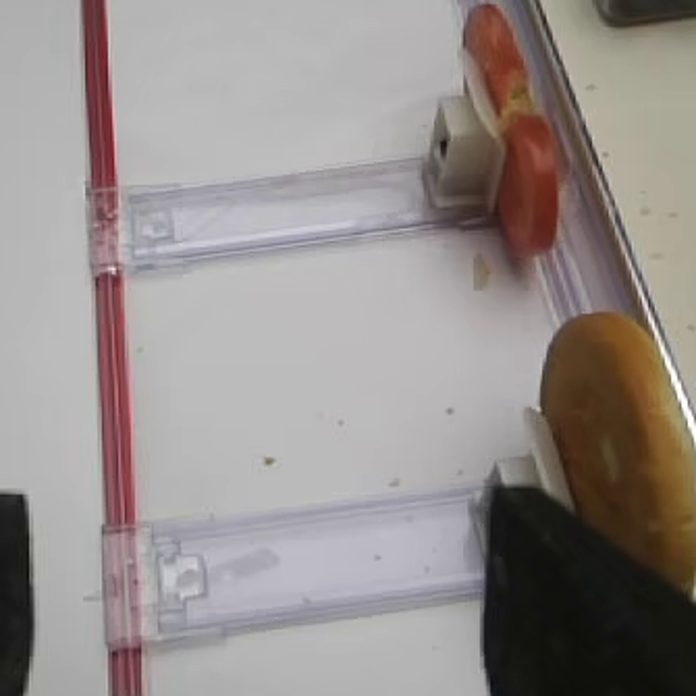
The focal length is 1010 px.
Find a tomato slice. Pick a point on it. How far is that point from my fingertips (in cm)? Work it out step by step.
Where the fingertips would meet: pixel (260, 560), depth ~ 12.1 cm
Tomato slice: pixel (528, 185), depth ~ 33.5 cm
Forward = object depth - fingertip depth = 33.5 - 12.1 = 21.4 cm
Right of the fingertips ~ 9.0 cm
Down from the fingertips ~ -7.4 cm
Straight-line distance = sqrt(forward**2 + right**2 + down**2) = sqrt(21.4**2 + 9.0**2 + (-7.4)**2) = 24.4 cm
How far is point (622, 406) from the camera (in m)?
0.257
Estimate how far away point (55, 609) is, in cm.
32.5
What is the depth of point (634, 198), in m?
0.389
